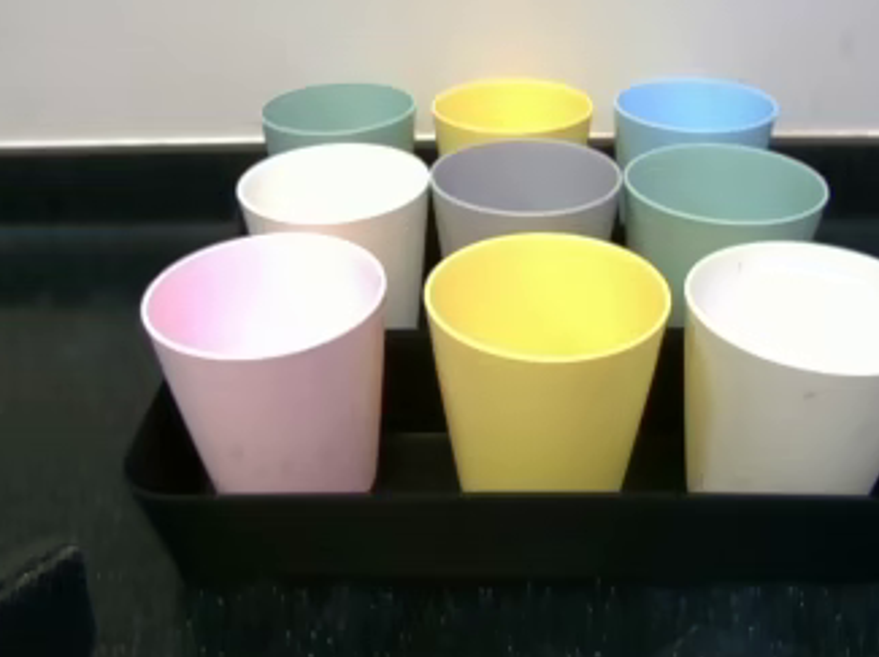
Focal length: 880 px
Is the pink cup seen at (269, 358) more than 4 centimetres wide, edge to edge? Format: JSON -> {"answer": true}
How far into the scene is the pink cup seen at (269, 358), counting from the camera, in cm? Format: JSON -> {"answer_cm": 23.7}
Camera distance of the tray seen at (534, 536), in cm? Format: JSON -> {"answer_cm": 26.9}
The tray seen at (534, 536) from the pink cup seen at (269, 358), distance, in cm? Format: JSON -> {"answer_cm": 9.8}
